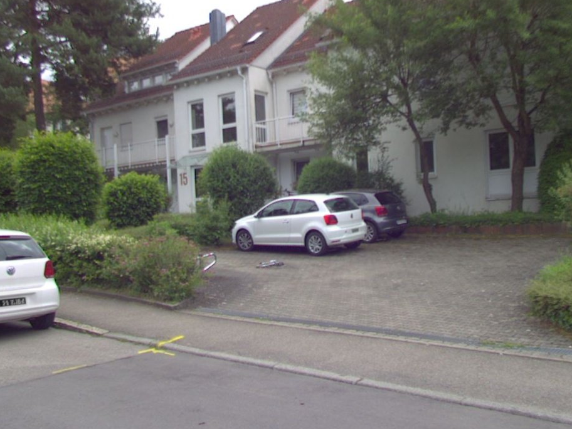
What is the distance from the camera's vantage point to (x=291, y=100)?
25.6 metres

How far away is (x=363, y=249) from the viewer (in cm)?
969

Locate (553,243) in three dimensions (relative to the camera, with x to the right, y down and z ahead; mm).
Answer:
(3310, 355, 7906)

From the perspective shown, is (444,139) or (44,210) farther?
(444,139)

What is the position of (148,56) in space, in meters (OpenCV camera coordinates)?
(-6.82, -7.58, 30.70)

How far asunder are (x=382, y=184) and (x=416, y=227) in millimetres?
5594

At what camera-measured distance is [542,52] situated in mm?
18545

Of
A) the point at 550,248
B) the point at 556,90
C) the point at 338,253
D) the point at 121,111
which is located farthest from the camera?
the point at 121,111

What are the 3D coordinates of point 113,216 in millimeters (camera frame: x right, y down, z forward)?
(-3044, 38, 10907)

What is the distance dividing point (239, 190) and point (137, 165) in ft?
13.1

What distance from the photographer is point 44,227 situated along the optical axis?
8381 mm

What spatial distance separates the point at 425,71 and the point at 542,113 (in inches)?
166

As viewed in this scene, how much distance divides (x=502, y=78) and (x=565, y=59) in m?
1.80

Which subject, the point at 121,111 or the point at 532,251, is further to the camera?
the point at 121,111

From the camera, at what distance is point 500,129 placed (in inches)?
891

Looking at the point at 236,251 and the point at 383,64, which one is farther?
the point at 383,64

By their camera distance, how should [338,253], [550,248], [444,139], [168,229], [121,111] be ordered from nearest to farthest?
[550,248] < [338,253] < [168,229] < [444,139] < [121,111]

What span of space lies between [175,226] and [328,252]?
2608mm

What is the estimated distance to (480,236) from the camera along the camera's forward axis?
10151 millimetres

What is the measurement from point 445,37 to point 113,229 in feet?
38.0

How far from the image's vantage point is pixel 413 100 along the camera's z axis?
59.5ft

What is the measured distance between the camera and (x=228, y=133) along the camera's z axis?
62.2 ft

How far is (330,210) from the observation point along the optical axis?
1555 cm
